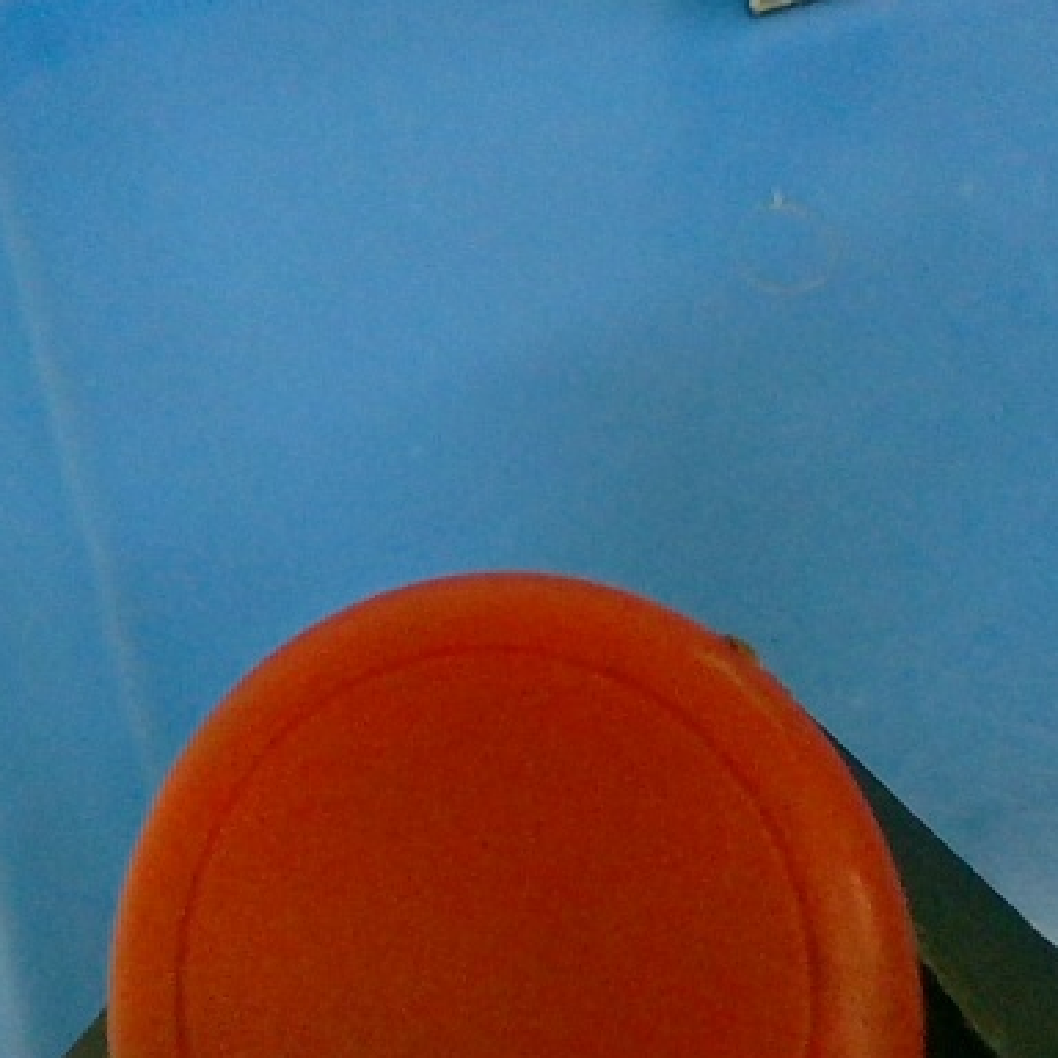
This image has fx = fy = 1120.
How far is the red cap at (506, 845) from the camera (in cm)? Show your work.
Physical span ≈ 4.3 cm
Opposite edges: (139, 845), (885, 845)
Apparent span = 885 - 139 = 746 px
Depth = focal length × physical span / apparent span = 1120 × 4.3 / 746 = 6.5 cm
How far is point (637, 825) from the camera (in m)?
0.062
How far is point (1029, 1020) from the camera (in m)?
0.060
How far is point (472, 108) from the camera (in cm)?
18.3
